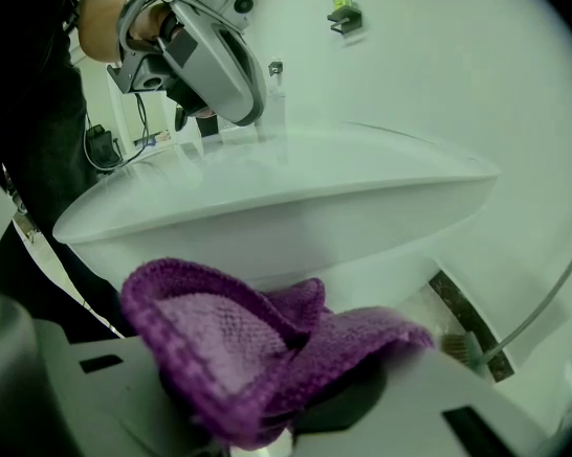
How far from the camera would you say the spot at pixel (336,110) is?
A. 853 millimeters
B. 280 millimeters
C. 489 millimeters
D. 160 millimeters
A. 853 millimeters
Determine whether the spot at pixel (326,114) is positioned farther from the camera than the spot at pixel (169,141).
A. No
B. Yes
A. No
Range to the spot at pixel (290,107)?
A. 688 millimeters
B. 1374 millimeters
B. 1374 millimeters
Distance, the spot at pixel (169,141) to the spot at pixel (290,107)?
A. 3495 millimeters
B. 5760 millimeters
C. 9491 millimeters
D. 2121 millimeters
D. 2121 millimeters
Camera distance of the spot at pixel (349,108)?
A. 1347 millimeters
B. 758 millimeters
B. 758 millimeters
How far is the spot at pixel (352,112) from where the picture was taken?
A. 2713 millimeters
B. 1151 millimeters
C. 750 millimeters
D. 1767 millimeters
C. 750 millimeters
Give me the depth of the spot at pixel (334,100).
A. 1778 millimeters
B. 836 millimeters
B. 836 millimeters
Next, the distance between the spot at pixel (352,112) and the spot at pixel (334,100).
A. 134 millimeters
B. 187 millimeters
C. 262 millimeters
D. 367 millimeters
B. 187 millimeters
